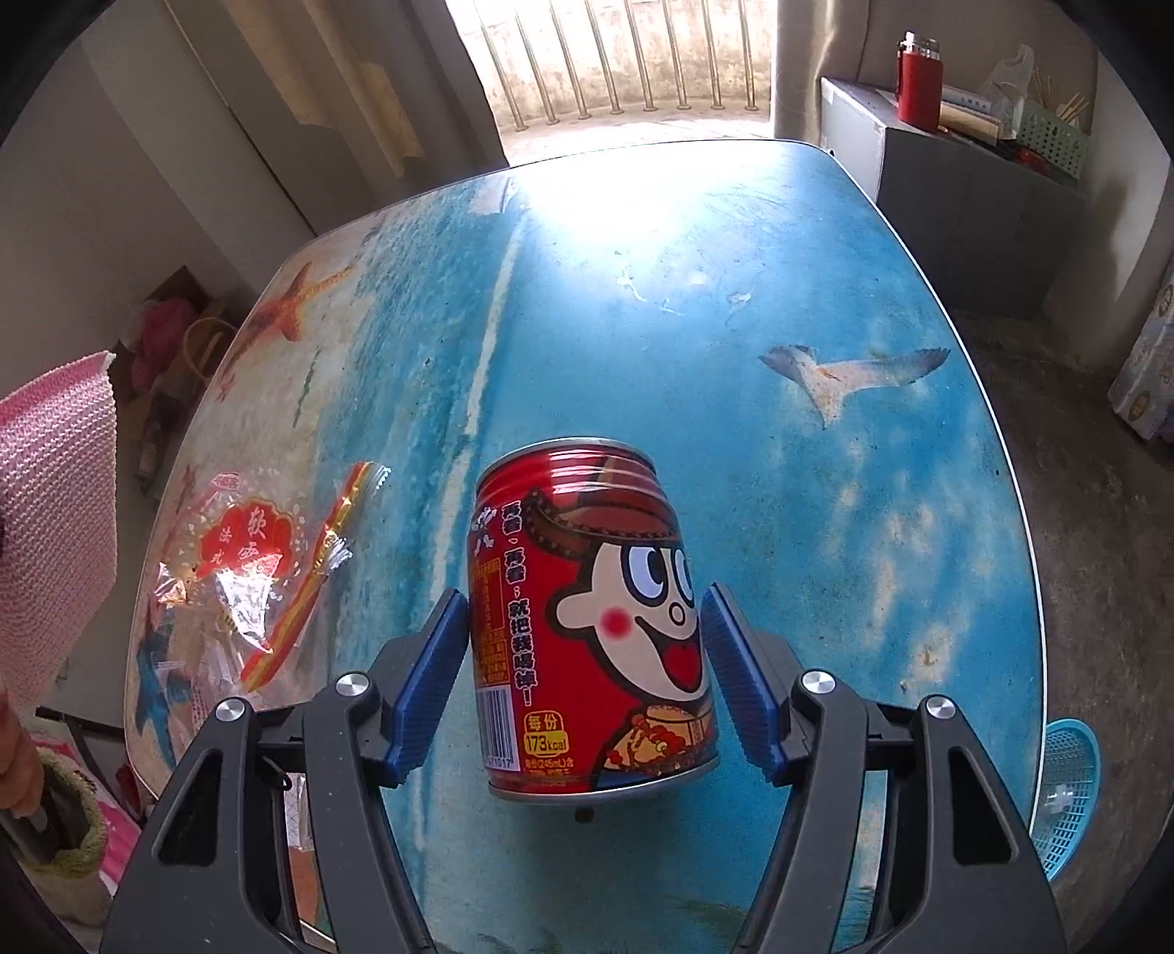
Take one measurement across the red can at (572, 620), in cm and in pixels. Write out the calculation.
Physical size ≈ 5.9 cm
Edge pixels: (472, 635), (695, 603)
Size in the image = √((695 - 472)² + (635 - 603)²) = 225 px
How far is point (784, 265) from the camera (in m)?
0.220
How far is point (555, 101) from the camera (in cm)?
147.5
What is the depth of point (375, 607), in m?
0.188
